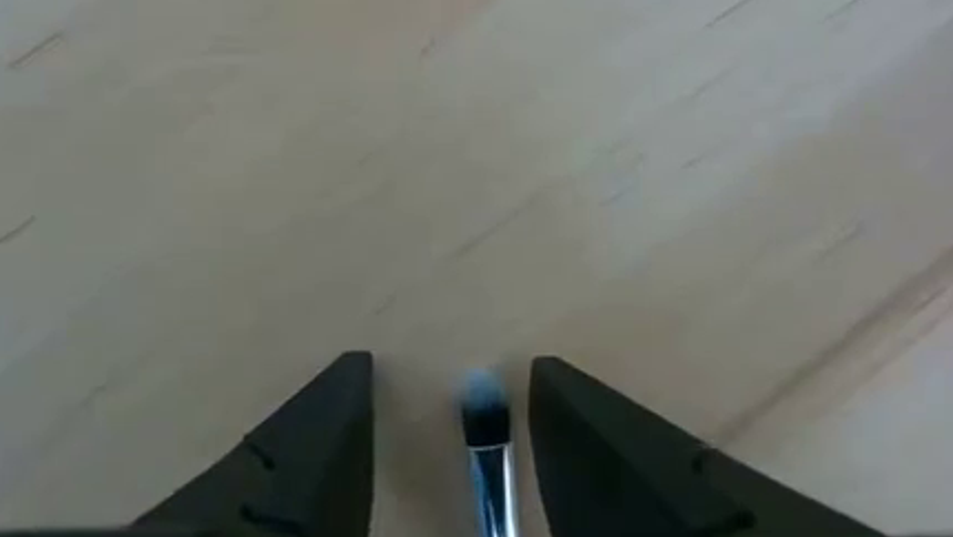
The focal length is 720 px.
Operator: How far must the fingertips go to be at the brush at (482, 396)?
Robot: 0.4 cm
